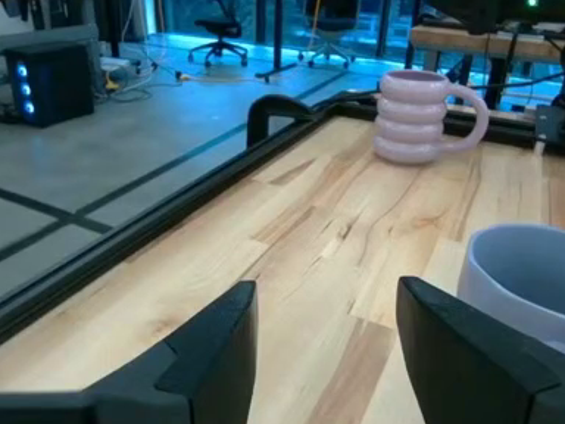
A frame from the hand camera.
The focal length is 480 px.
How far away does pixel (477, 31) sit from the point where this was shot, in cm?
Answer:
approx. 59.3 centimeters
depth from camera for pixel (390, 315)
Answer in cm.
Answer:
approx. 34.9 centimeters
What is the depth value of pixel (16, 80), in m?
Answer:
approx. 3.023 meters
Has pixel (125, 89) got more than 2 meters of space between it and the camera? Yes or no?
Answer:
yes
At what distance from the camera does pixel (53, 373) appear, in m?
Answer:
approx. 0.287 meters
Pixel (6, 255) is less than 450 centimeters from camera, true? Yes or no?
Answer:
yes
